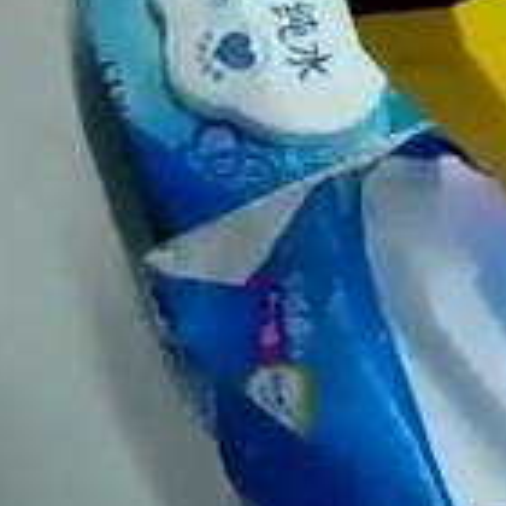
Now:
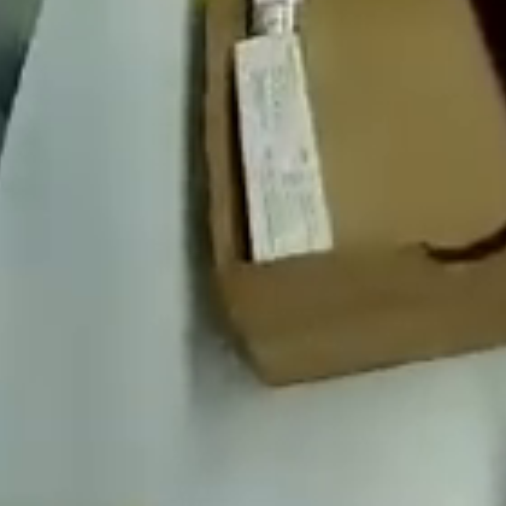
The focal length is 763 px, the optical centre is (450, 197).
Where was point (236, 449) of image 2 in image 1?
out of view
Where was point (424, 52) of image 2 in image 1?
out of view
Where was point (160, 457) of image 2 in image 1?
out of view
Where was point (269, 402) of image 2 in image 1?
out of view
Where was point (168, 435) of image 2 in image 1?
out of view
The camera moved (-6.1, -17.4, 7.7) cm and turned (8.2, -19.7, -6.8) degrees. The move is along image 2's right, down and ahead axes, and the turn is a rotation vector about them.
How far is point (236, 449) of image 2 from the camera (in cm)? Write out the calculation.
In image 1: out of view, so can't triangulate
Depth by eye ≈ 27.2 cm
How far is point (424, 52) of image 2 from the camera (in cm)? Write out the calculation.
In image 1: out of view, so can't triangulate
Depth by eye ≈ 39.0 cm
